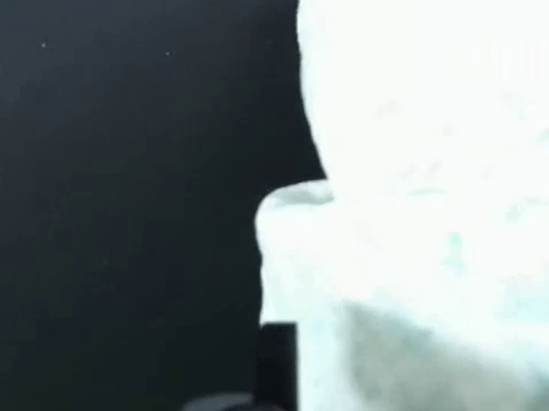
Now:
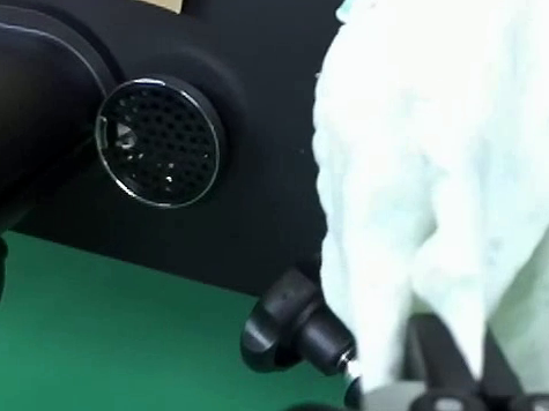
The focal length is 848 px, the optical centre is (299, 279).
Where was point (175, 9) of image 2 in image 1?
out of view
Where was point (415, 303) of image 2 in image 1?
moved
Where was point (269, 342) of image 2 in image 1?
out of view
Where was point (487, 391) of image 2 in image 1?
on the gripper
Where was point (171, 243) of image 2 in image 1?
out of view
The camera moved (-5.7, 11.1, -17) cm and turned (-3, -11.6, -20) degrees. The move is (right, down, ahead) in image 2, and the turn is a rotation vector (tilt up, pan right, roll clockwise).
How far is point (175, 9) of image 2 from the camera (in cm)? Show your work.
Match in image 1: out of view, so can't triangulate
Depth ~ 54.3 cm
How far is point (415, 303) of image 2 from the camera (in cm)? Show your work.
Match in image 1: it moved, so can't triangulate
Depth ~ 16.6 cm
